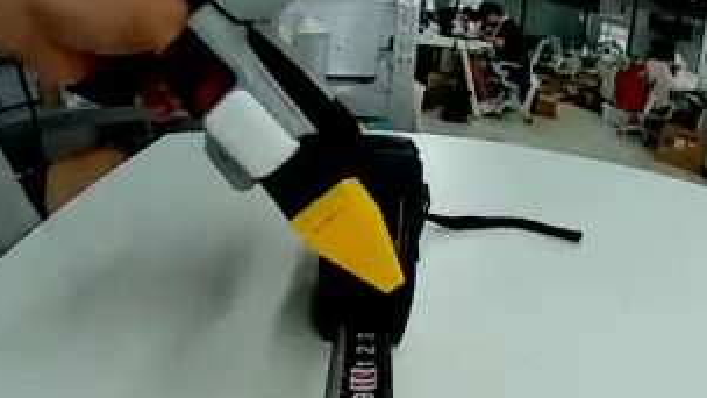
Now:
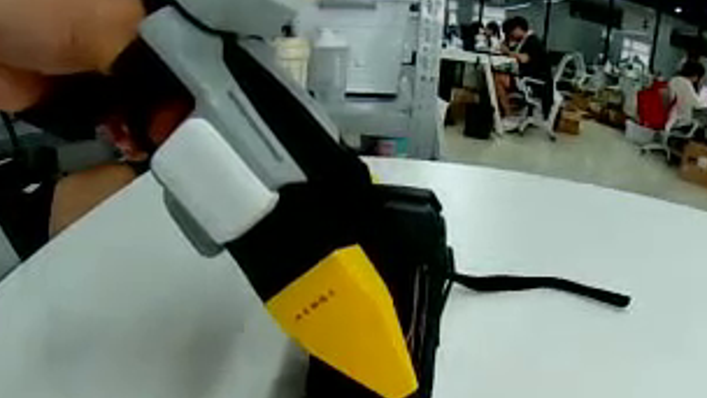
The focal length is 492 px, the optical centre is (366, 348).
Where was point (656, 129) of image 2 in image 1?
[634, 111]
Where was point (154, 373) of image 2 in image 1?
[181, 292]
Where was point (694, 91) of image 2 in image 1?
[670, 74]
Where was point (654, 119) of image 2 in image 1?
[632, 102]
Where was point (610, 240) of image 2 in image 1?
[572, 195]
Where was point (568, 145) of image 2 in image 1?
[545, 127]
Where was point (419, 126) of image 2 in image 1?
[398, 107]
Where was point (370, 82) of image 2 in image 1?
[350, 66]
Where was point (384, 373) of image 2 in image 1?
[379, 269]
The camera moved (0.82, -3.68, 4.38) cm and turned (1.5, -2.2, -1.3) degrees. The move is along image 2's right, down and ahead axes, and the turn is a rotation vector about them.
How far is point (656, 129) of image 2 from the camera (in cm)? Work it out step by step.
In image 1: (634, 111)
Lens distortion: too large to triangulate
Estimated depth ≈ 393.1 cm
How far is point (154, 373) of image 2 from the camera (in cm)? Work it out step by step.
In image 1: (181, 292)
Lens distortion: too large to triangulate
Estimated depth ≈ 21.1 cm
